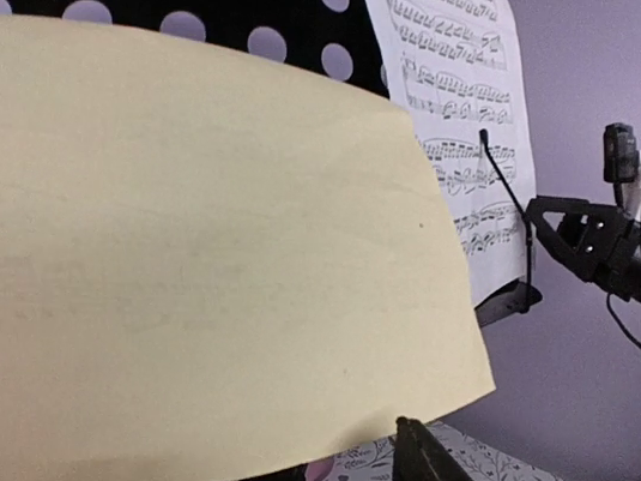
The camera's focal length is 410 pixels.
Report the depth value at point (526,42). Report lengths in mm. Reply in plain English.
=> Approximately 638 mm.
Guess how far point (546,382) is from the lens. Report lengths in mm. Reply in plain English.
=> Point (546,382) sits about 671 mm away.
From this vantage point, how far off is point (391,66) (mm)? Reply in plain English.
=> The depth is 230 mm.
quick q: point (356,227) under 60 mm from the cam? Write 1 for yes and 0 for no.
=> 0
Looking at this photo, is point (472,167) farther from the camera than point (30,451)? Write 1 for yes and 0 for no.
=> 1
